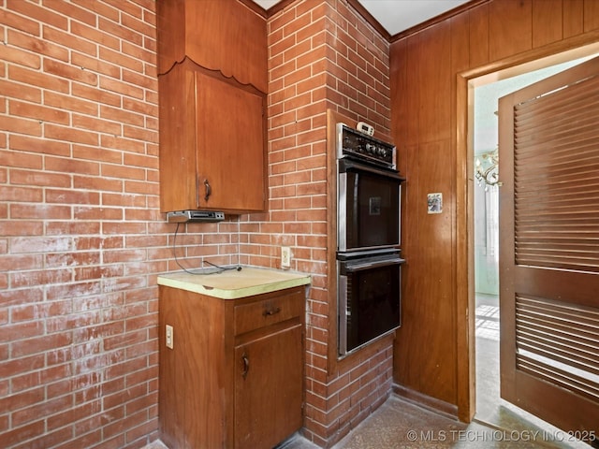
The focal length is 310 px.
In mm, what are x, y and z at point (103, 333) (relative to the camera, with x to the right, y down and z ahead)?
(-1039, 578, 1634)

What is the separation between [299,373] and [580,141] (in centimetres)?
208

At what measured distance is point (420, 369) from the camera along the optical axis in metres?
2.20

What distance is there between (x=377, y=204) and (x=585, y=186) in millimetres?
1130

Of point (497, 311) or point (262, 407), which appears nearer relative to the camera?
point (262, 407)

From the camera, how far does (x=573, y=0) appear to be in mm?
1652

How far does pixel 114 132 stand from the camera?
5.54ft

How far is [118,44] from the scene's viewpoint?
1692mm

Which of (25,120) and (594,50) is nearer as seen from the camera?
(25,120)

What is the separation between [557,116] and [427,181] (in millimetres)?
802

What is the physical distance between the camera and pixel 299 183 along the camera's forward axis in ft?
6.22

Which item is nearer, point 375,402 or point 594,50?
point 594,50

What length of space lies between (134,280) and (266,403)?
0.99 metres

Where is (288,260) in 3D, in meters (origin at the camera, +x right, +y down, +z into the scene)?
(-0.07, 0.23, 1.95)

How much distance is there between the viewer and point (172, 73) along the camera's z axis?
5.66 ft

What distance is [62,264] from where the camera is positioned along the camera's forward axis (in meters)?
1.51

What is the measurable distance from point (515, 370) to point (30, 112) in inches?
124

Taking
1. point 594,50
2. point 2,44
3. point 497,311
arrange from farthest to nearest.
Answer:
point 497,311, point 594,50, point 2,44

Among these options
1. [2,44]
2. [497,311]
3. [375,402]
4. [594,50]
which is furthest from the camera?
[497,311]

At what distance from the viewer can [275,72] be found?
204 cm

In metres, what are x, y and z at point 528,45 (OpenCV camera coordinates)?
(1.33, -1.04, 1.80)

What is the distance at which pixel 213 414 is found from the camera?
4.81 feet

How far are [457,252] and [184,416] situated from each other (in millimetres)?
1897
